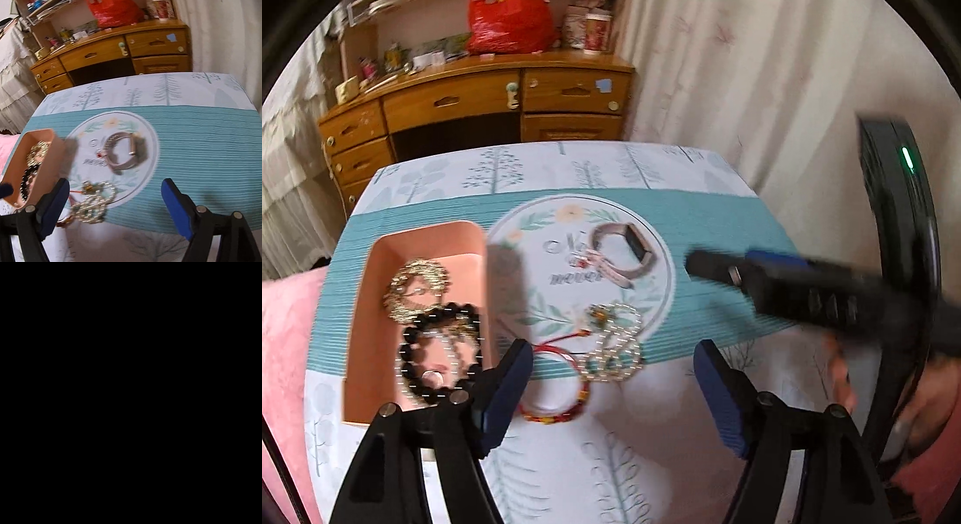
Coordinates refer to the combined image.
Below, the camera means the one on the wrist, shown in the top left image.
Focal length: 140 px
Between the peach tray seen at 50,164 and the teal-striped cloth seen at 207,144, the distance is 0.275 metres.
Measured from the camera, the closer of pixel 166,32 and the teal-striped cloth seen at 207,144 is the teal-striped cloth seen at 207,144.
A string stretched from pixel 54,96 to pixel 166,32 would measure 0.635 metres.
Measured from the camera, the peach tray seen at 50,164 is 0.221 metres away.
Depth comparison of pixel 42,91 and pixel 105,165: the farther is pixel 42,91.
